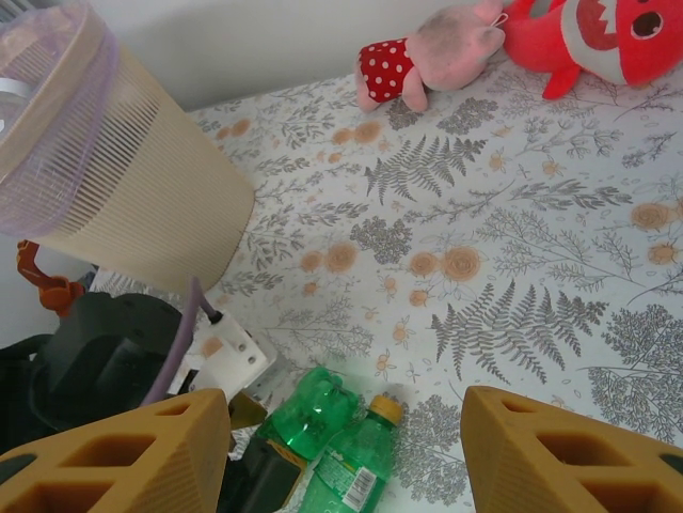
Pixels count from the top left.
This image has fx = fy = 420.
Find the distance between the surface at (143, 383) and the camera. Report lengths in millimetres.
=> about 256 mm
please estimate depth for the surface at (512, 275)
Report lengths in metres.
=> about 0.416 m
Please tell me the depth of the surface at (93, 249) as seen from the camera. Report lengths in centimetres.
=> about 45.7 cm
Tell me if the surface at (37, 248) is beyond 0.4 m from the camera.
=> yes
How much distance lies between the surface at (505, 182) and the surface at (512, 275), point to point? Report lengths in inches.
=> about 4.4 in
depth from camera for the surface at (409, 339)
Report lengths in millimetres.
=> about 435 mm
